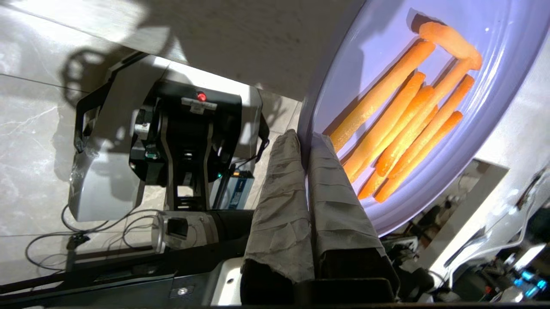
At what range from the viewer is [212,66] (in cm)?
20.4

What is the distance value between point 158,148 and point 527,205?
109.8 centimetres

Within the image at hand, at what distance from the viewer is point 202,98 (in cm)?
83.4

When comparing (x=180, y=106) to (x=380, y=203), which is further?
(x=180, y=106)

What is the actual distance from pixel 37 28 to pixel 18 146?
0.376m

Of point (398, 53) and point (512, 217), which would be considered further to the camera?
point (512, 217)

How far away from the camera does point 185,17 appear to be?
0.587 feet

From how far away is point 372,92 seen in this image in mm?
150

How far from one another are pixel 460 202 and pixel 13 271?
1.573 m

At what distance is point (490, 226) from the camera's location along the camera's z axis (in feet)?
2.493

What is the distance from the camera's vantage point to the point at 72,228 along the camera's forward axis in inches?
42.95

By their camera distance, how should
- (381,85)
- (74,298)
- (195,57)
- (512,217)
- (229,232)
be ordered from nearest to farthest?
(381,85) < (195,57) < (74,298) < (229,232) < (512,217)

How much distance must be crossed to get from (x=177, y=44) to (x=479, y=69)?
0.683ft

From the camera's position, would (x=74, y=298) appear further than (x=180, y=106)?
No

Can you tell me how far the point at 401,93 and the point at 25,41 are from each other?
3.240 feet

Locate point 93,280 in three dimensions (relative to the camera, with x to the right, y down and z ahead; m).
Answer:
(-0.194, 0.131, 0.294)

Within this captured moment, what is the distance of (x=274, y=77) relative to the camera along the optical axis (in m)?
0.231

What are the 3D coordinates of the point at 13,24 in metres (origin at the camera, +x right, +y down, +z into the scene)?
(-0.680, -0.344, 0.718)

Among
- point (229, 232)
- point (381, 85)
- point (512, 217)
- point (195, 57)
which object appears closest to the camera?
point (381, 85)

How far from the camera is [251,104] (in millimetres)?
914

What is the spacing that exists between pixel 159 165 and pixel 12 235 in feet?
1.960

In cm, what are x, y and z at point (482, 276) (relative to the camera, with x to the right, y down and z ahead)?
(58.3, 33.6, 78.6)

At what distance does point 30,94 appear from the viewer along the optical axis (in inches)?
31.92
